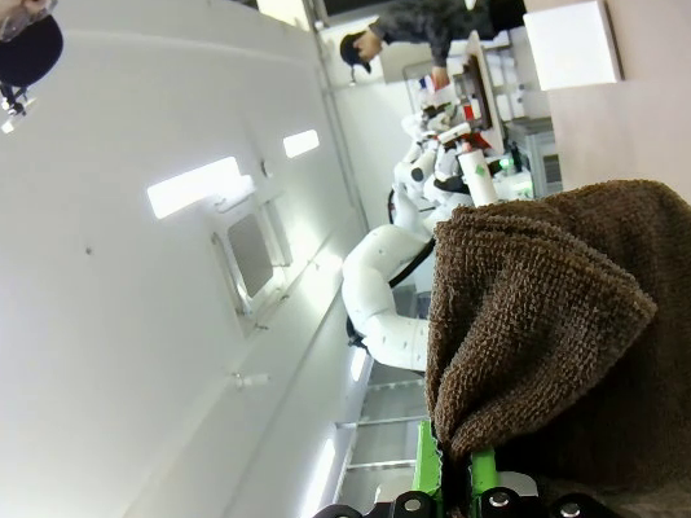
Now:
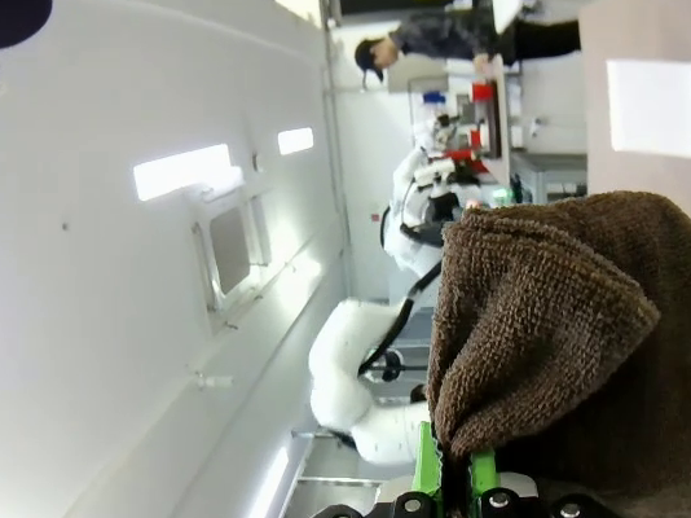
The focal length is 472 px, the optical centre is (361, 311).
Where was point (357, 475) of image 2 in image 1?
[404, 457]
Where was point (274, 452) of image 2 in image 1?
[321, 444]
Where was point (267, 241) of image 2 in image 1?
[286, 242]
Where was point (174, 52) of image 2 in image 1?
[168, 75]
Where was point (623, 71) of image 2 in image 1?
[538, 22]
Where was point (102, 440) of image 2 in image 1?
[150, 447]
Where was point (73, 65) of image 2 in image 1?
[74, 101]
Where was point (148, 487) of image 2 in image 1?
[199, 488]
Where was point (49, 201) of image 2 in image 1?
[72, 229]
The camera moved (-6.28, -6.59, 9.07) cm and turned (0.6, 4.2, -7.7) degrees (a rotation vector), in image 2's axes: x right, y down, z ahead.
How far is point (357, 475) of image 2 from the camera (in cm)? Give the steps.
Match in image 1: (404, 457)
Lens distortion: too large to triangulate
Depth by eye ≈ 390.5 cm
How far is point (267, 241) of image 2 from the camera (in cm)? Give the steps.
Match in image 1: (286, 242)
Lens distortion: small
Without the rotation = (286, 242) rotated by (-0.6, -4.2, 7.7) degrees = (260, 234)
Disparity in x = 260 - 267 = -7 px, too small to triangulate
Depth by eye ≈ 365.6 cm
